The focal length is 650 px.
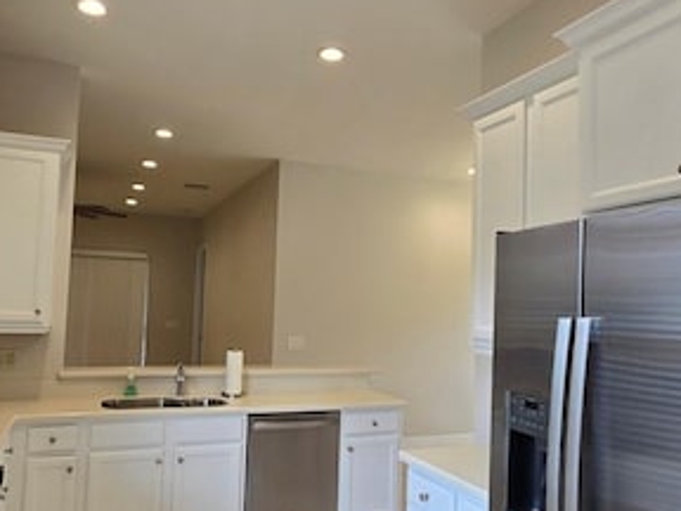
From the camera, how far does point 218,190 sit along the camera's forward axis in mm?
7313

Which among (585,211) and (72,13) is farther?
(72,13)

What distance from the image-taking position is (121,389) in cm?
396

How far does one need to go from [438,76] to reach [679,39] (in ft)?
7.64

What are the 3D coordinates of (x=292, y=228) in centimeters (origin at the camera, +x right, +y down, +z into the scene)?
(-43, -24, 591)

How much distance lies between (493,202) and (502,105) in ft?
1.25

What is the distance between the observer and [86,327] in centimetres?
836

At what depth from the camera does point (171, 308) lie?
8.74 m

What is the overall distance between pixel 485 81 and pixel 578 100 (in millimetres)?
1211

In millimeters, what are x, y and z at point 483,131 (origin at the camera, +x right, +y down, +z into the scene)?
(596, -511, 2705)

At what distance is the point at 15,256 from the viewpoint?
3439 millimetres

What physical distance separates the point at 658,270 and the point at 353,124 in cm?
378

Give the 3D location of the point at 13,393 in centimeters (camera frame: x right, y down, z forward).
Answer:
(-184, 78, 367)

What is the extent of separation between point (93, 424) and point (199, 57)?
2.05 metres

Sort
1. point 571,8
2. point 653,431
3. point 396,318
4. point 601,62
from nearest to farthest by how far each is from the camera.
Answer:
1. point 653,431
2. point 601,62
3. point 571,8
4. point 396,318

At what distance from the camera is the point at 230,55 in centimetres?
364

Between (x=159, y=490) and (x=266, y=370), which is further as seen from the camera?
(x=266, y=370)

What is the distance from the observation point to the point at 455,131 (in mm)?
4948

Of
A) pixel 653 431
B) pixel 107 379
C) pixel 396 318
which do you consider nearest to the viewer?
pixel 653 431

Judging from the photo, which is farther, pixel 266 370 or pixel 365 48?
pixel 266 370

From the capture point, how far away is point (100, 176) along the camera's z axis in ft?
22.2

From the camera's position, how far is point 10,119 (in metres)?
3.75

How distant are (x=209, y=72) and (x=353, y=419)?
7.30 feet
